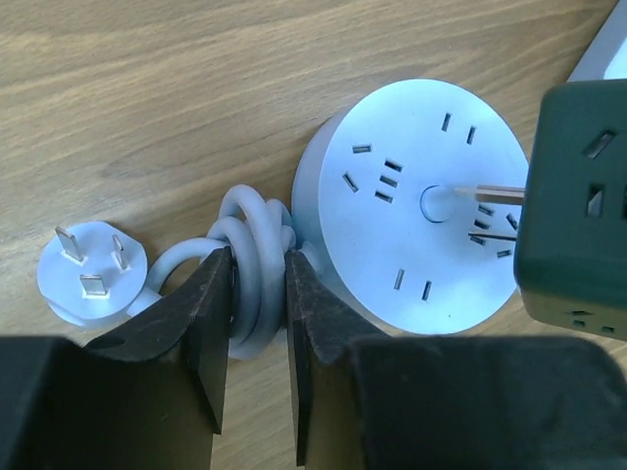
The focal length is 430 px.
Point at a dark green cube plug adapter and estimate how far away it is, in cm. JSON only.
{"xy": [572, 241], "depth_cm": 9.4}
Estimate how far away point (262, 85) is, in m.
0.19
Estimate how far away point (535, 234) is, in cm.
9.9
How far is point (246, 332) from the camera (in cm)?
13.4
